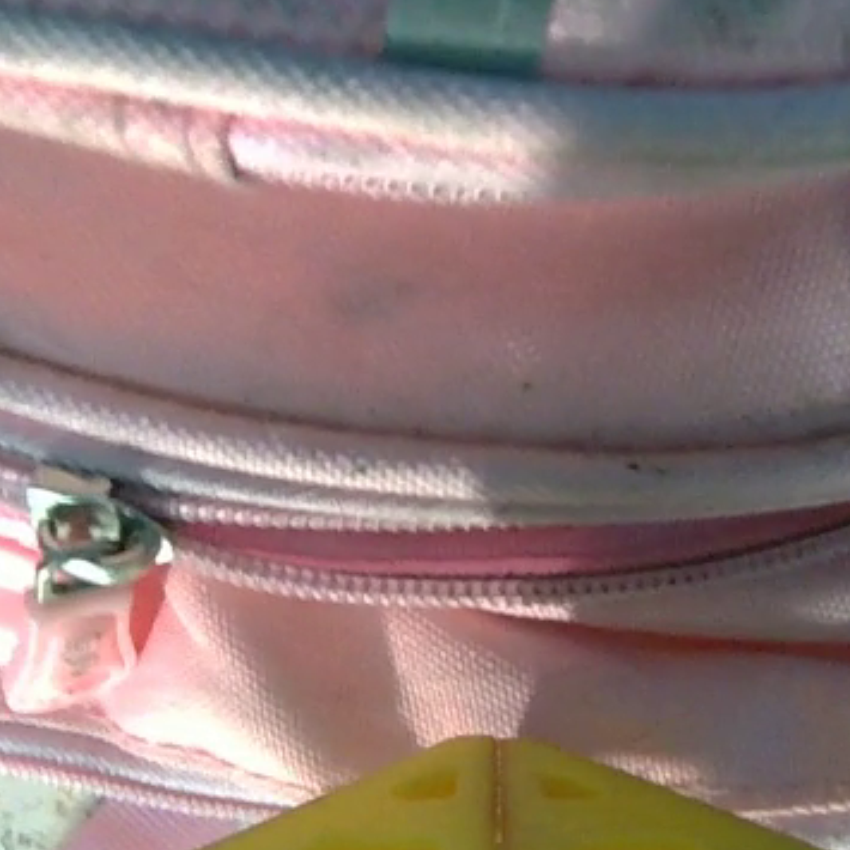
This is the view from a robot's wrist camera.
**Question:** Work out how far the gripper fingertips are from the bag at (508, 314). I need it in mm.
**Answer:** 47mm

